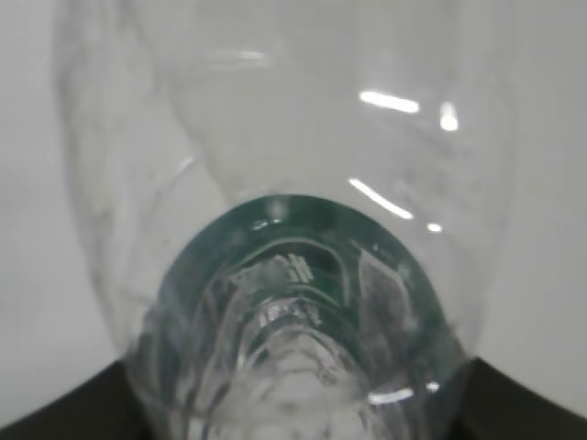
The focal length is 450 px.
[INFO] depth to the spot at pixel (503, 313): 0.409 meters.
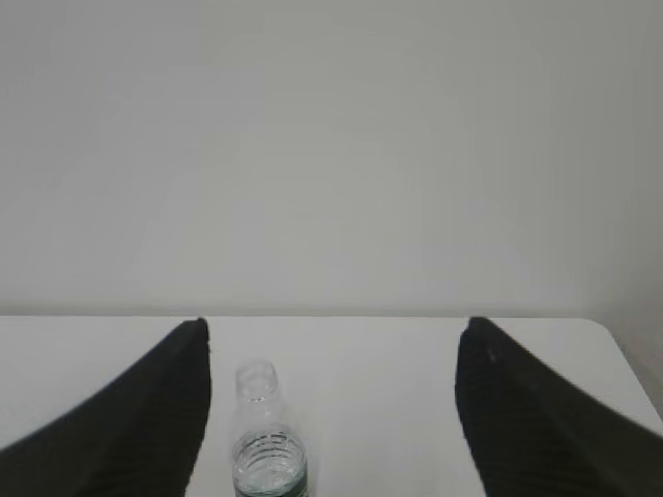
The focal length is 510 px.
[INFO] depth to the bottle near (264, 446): 0.384 meters.
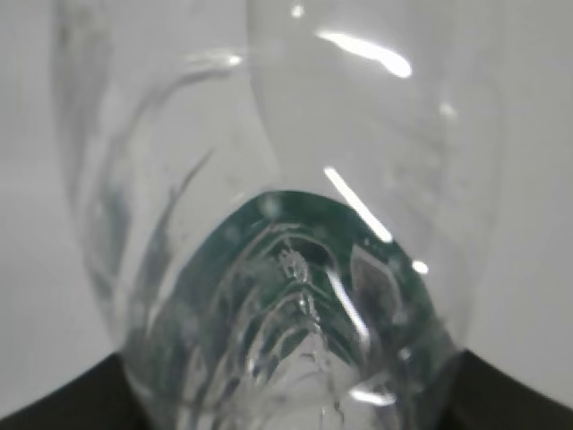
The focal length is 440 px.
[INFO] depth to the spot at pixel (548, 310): 0.380 meters.
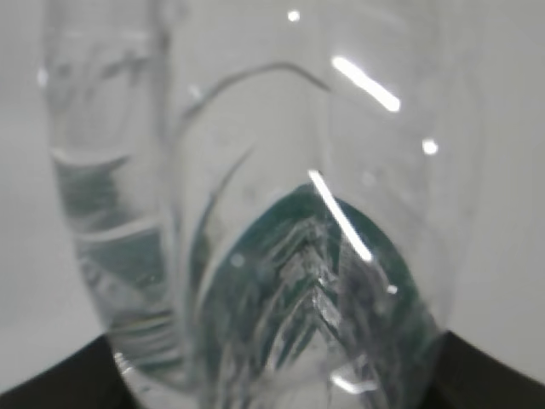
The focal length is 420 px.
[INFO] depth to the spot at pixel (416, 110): 0.364 meters.
